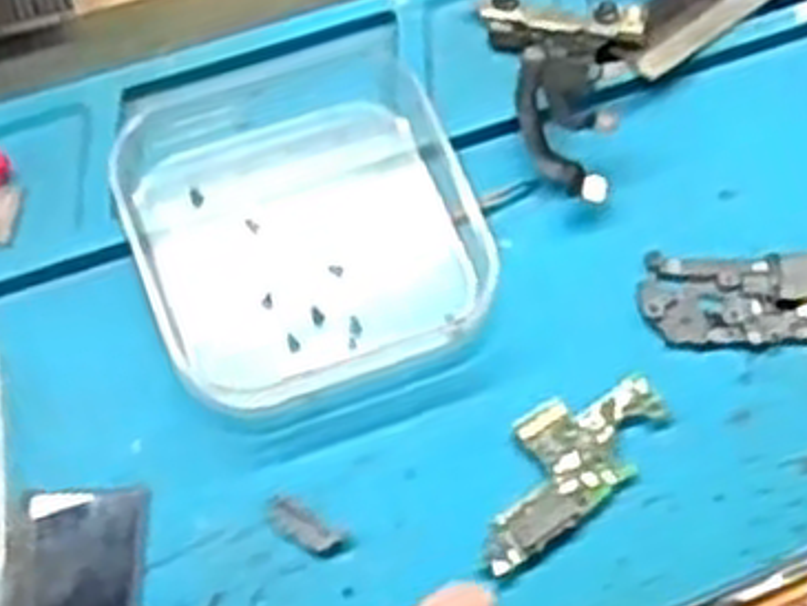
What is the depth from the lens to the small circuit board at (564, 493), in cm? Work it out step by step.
Opposite edges: (484, 561), (666, 408)
True size across the line of sight: about 4.3 cm
Apparent size = sqrt((666 - 484)^2 + (561 - 408)^2) = 238 px
Focal length: about 1590 px
Distance from the camera = focal length * true size / apparent size = 1590 * 4.3 / 238 = 28.7 cm
